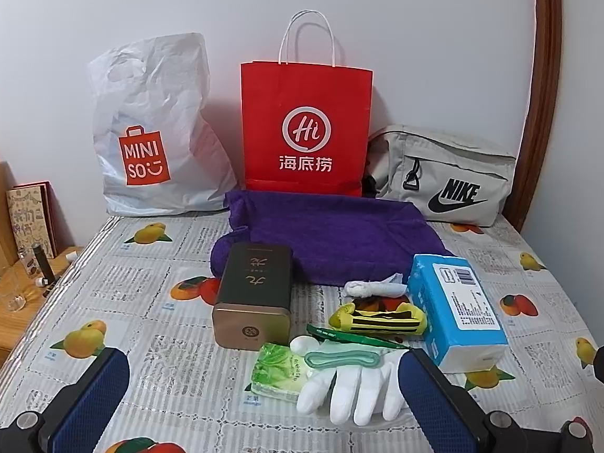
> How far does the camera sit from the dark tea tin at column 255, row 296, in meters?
0.34 meters
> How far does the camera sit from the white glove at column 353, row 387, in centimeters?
25 centimeters
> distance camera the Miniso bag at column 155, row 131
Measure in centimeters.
46 centimeters
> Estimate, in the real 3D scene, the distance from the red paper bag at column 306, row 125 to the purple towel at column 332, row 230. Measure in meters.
0.19 meters
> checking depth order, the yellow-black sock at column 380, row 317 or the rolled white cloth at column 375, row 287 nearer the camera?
the yellow-black sock
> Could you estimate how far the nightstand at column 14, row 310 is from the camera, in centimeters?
60 centimeters
